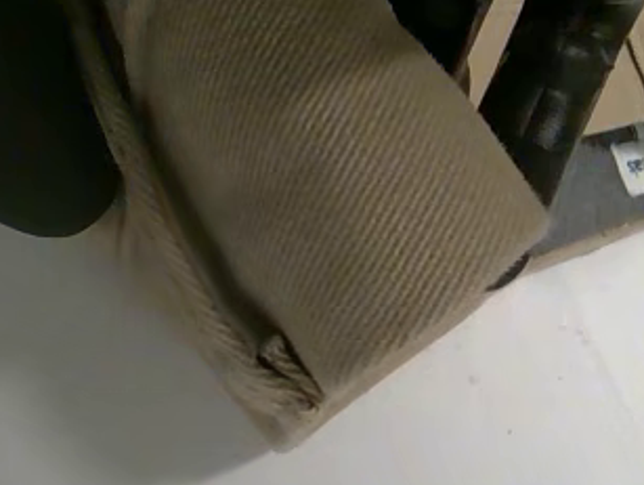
The point at (15, 252): less than 6 centimeters from camera?
A) Yes B) No

B

Verify: the point at (17, 318) has smaller depth from the camera than the point at (336, 460).
A) No B) Yes

B

Based on this photo, what's the distance between the point at (305, 458) and the point at (15, 252)?
A) 3.3 centimeters B) 1.7 centimeters C) 6.4 centimeters

C

Which one is deeper in the image, the point at (512, 353) or the point at (416, 420)?
A) the point at (416, 420) B) the point at (512, 353)

B

Is the point at (628, 177) or is the point at (305, 458) the farther one from the camera?
A) the point at (305, 458) B) the point at (628, 177)

B

What's the as-the-crow-flies distance from the point at (336, 460) to the point at (416, 420)?
A) 8.7 centimeters B) 16.7 centimeters C) 4.5 centimeters D) 2.4 centimeters

D

